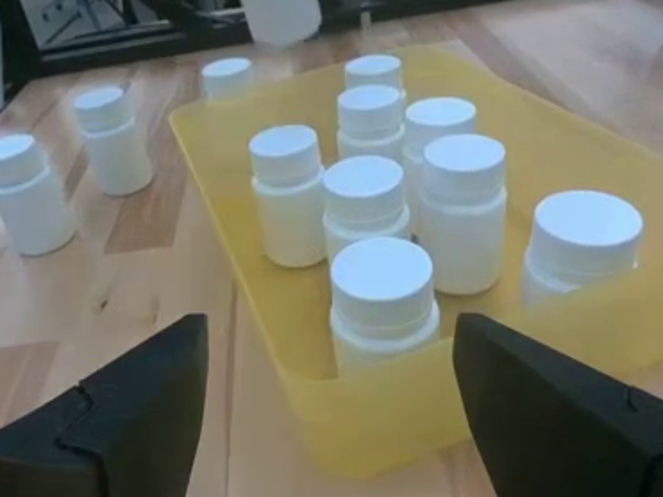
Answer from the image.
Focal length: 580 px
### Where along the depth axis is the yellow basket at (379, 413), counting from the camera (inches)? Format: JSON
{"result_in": 7.6}

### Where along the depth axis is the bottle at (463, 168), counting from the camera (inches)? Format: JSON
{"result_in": 9.8}

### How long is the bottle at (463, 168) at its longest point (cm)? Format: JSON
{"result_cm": 7.6}

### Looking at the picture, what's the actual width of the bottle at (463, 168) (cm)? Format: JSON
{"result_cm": 3.7}

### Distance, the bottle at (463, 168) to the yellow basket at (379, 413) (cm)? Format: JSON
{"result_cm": 11.5}

